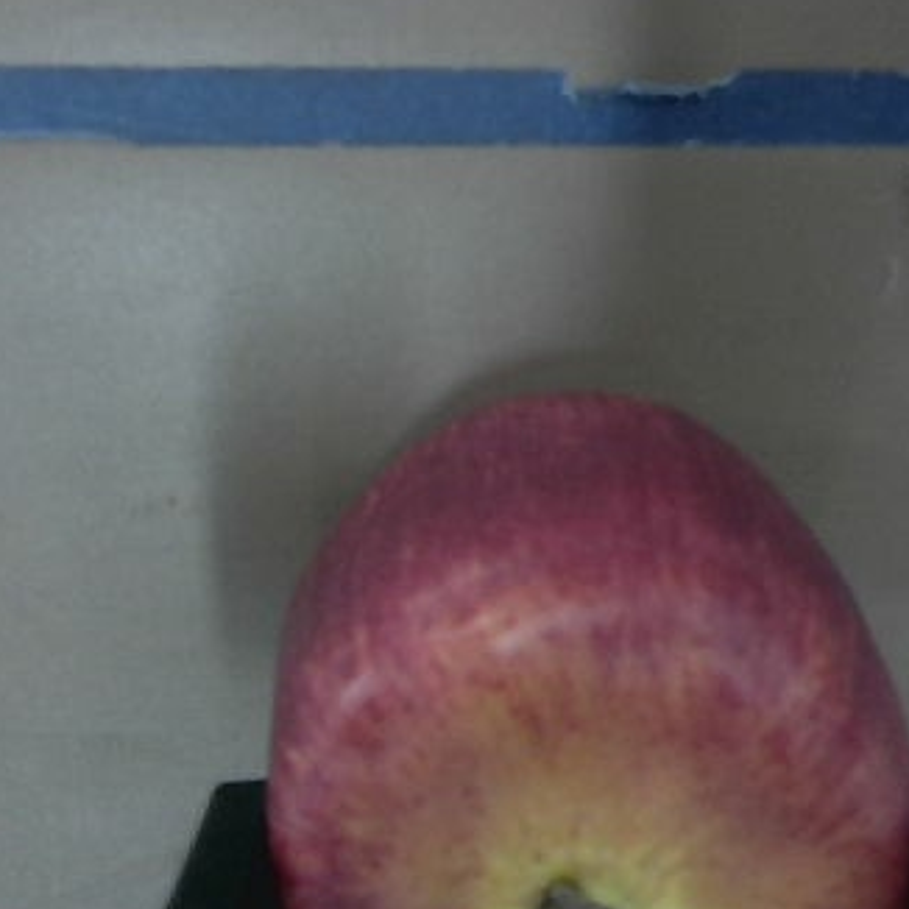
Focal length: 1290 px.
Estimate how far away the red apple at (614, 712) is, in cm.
13.7
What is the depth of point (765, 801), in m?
0.127
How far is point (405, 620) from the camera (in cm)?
13.2
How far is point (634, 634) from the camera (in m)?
0.128
